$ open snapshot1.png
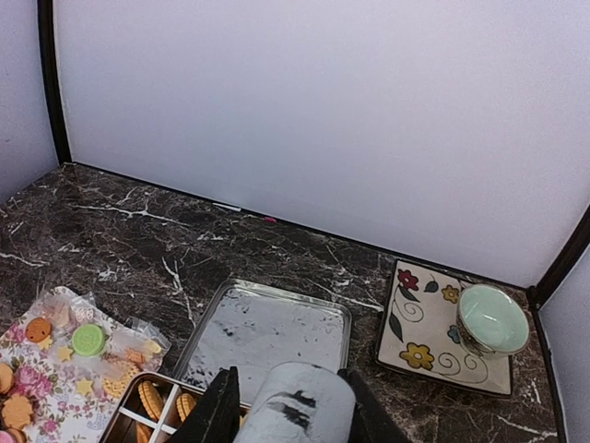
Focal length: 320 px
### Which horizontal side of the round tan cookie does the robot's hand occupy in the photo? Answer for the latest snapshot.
Right.

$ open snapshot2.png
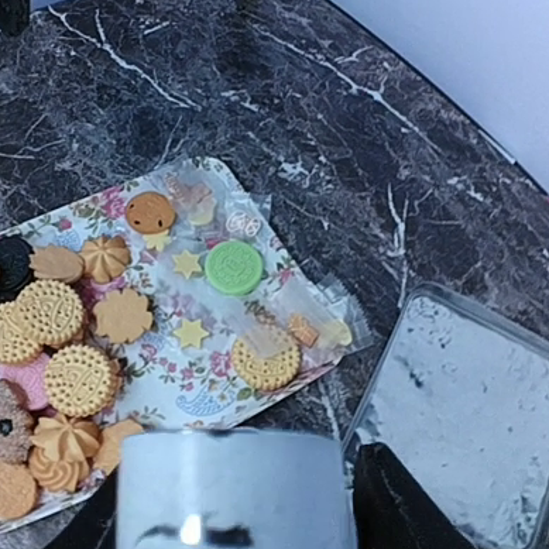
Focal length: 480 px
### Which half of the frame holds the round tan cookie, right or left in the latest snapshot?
Left.

